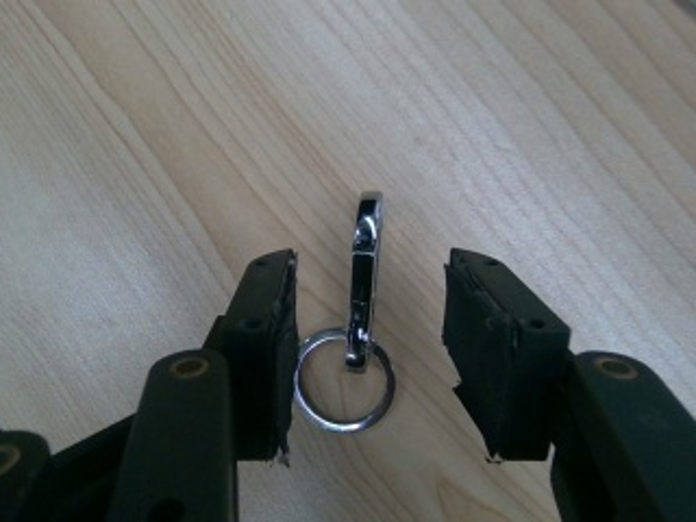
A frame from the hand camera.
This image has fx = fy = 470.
How far does the clip at <364, 286> sit from the spot at pixel <98, 292>? Tell me briefly.
Answer:
Around 3 inches, point to point.
Estimate the distance that separates the counter at <577, 153> and the spot at pixel <218, 172>. Tell me briefly.
Answer:
roughly 4 inches
From the camera, how far is the spot at pixel <386, 412>? Tell me briefly.
Answer:
Depth: 5 inches.
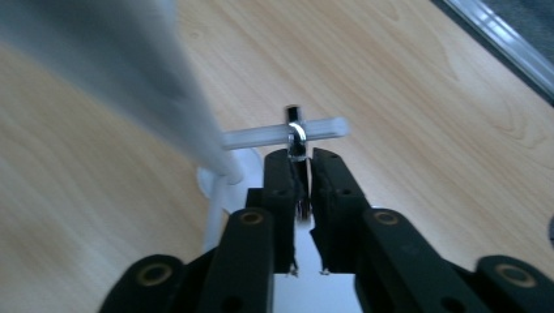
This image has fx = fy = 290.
How far does the spot at pixel <122, 121> sit from the spot at pixel <548, 211>? Tell me briefly.
Answer:
Around 16 inches, point to point.
Estimate the distance that separates the spot at pixel <77, 274> and the spot at pixel <111, 128>. Tell me briefly.
Answer:
roughly 5 inches
From the camera, how far is the spot at pixel <468, 262>? Tell me briefly.
Answer:
Depth: 10 inches.
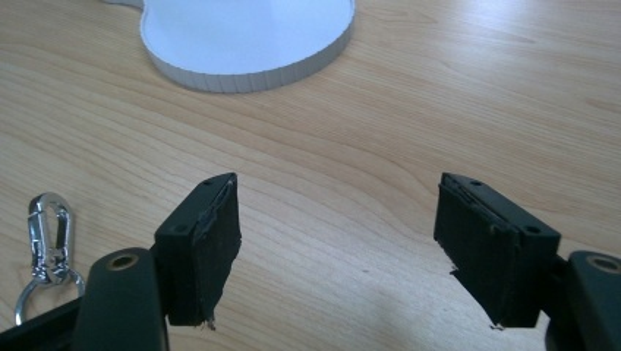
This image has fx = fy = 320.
How far does the clip at <46, 243> sit from the spot at pixel <141, 41>? Tell me briefly.
Answer:
Around 7 inches, point to point.
Estimate the distance that separates the spot at pixel <248, 266> and the spot at pixel <63, 212>. Tell me briefly.
Answer:
roughly 4 inches
From the camera, how far is the spot at pixel <199, 269>? Tell me briefly.
Answer:
Depth: 3 inches.
